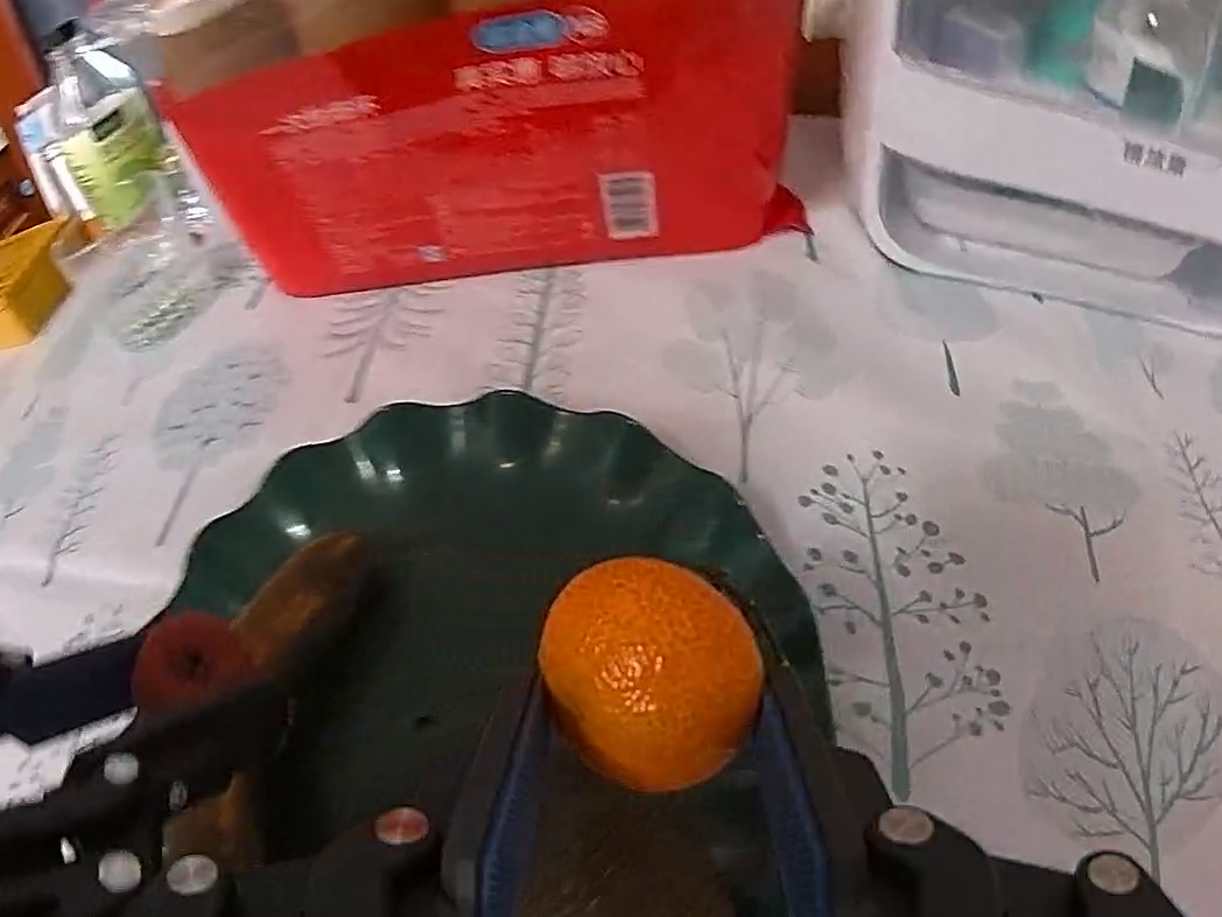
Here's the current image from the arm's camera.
(1) Reading this photo left to right like a line of text, which comes first, the apple or the kiwi?
Solution: the apple
(2) If someone blew on the apple from the side facing away from the middle of the photo, which way would it drift in the image, right or left?
Solution: right
